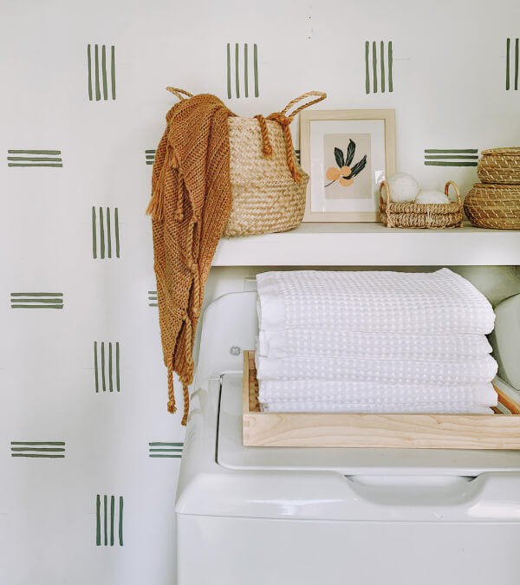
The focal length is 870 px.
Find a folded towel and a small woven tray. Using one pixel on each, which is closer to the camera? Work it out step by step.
Folded towel: at (373, 393), depth ≈ 144.7 cm
Small woven tray: at (420, 211), depth ≈ 182.2 cm
Depths: 144.7 < 182.2
Answer: folded towel
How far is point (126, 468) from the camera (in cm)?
211.9
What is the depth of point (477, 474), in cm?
137.9
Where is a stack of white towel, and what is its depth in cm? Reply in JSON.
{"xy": [373, 343], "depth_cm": 144.7}
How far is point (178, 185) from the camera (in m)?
1.700
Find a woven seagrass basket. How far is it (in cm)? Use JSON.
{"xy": [264, 171], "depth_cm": 171.6}
